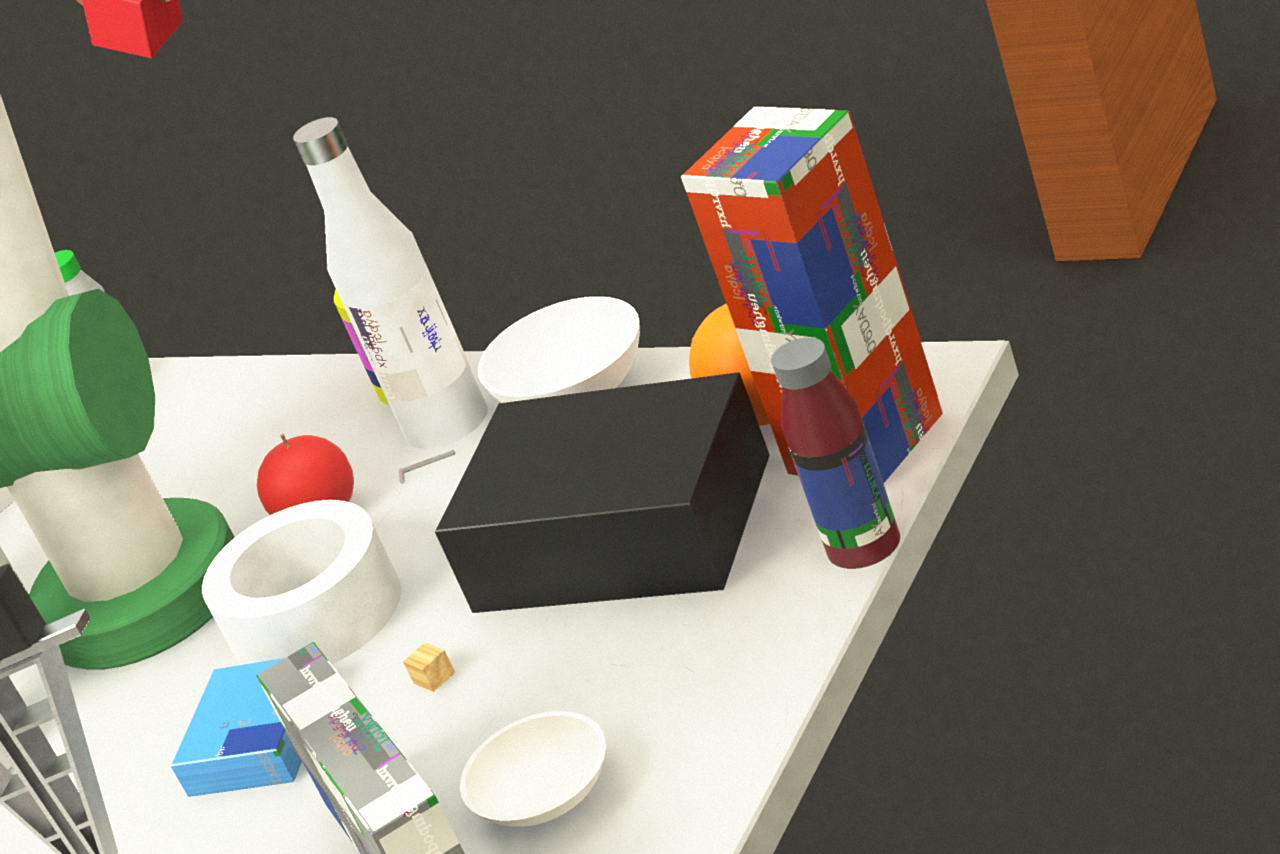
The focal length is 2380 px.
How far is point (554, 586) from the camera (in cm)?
139.1
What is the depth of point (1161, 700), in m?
2.17
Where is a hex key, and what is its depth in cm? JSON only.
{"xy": [423, 464], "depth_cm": 157.9}
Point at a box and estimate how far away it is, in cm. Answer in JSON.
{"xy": [355, 761], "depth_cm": 117.6}
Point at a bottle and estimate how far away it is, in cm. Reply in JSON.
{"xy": [391, 299], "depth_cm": 153.3}
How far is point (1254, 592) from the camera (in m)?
2.24
